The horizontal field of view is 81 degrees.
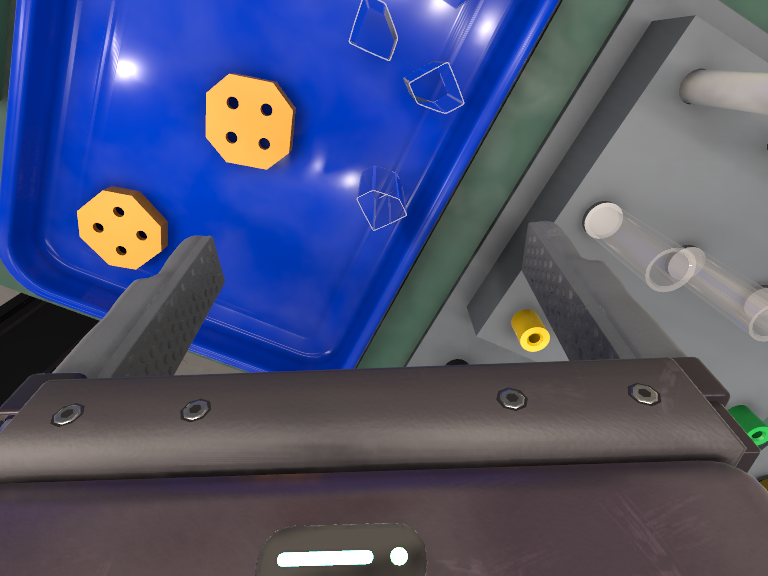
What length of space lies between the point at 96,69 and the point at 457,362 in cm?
25.6

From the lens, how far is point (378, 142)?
235 mm

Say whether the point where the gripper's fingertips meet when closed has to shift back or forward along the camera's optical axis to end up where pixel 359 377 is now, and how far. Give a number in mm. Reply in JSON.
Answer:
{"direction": "back", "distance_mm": 87}

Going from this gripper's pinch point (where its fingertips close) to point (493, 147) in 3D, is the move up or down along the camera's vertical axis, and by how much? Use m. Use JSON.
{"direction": "up", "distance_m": 0.062}

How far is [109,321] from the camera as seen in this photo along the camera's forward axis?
0.379ft

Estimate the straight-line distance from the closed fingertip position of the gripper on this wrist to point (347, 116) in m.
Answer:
0.101

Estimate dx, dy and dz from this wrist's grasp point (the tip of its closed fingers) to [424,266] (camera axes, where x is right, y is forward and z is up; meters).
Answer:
(0.029, 0.108, 0.000)

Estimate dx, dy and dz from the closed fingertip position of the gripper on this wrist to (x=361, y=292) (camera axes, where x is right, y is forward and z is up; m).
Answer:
(-0.009, 0.112, -0.016)

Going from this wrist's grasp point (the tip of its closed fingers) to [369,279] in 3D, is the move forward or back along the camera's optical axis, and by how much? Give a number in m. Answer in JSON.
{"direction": "forward", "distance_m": 0.108}

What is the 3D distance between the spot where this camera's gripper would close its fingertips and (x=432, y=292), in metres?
0.123

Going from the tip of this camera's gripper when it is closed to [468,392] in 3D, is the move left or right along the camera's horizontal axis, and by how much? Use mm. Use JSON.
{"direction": "right", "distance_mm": 18}

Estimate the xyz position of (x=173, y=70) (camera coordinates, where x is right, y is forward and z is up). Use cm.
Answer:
(-10.3, 21.9, 10.7)

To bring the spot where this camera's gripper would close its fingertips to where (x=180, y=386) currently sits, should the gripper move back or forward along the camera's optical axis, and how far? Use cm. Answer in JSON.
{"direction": "back", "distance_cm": 8.7}

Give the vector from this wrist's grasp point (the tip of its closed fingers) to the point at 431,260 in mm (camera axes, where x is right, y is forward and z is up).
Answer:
(33, 106, 4)

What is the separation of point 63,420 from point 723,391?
11.6cm

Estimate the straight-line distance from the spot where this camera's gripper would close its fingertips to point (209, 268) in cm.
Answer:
5.7

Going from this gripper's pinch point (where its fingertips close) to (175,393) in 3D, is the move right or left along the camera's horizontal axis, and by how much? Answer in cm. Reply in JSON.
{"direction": "left", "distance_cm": 3.0}

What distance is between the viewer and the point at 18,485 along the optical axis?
0.204 feet

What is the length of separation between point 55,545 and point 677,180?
0.819 feet

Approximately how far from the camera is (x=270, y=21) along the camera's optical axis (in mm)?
210
